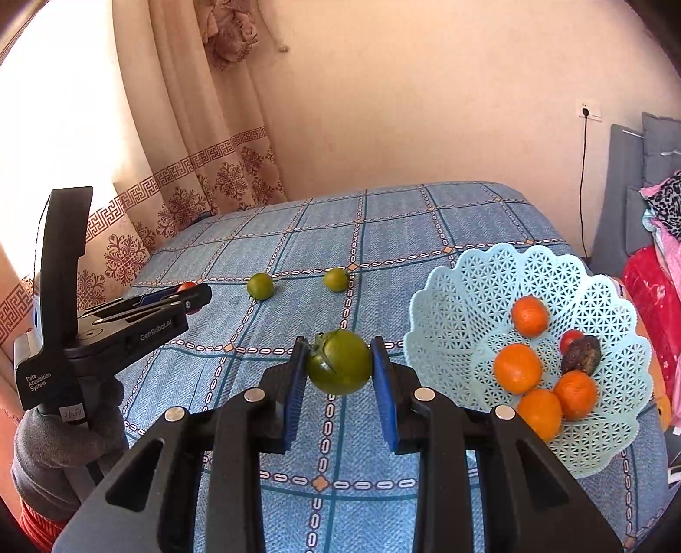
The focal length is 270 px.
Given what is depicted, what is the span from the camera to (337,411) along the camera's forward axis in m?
0.20

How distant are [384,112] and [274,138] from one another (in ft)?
1.68

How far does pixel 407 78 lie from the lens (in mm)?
837

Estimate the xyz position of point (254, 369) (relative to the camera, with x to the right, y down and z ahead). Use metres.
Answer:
(-0.089, 0.096, 0.255)

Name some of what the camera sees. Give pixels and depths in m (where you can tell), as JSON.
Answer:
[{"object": "pale blue lattice basket", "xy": [478, 280], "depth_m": 0.231}, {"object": "small red fruit", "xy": [571, 339]}, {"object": "green tomato", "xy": [340, 363], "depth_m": 0.104}]

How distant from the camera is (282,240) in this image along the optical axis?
1.478ft

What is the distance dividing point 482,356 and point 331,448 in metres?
0.15

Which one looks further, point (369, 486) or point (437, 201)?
point (437, 201)

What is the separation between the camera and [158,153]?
22.08 inches

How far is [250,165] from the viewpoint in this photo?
1099 mm

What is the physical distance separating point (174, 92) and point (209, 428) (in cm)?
89.2

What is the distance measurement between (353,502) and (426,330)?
14.3 cm

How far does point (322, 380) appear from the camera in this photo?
0.11 metres

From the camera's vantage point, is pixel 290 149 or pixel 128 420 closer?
pixel 128 420

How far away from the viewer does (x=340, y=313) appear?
0.961 feet

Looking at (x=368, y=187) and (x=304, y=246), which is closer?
(x=304, y=246)

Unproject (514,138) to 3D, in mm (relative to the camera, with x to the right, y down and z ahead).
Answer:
(767, -609, 870)

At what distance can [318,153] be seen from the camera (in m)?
1.12
